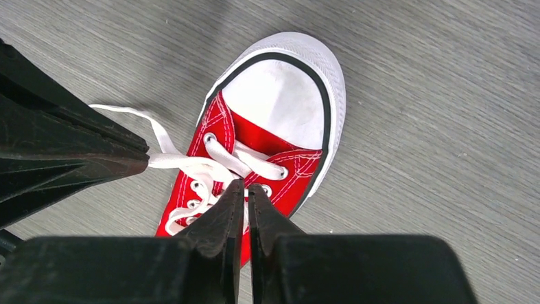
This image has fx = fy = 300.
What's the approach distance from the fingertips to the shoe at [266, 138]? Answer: Roughly 0.034 m ahead of the tips.
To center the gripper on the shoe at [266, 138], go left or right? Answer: From what I can see, right.
